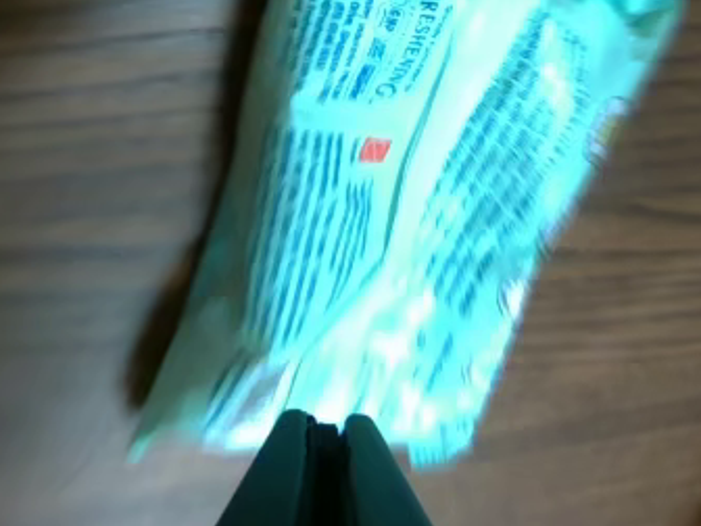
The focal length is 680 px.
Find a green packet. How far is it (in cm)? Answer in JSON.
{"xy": [460, 49], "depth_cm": 11.4}
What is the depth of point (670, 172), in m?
0.183
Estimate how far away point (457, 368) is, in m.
0.150
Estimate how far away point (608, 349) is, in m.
0.202
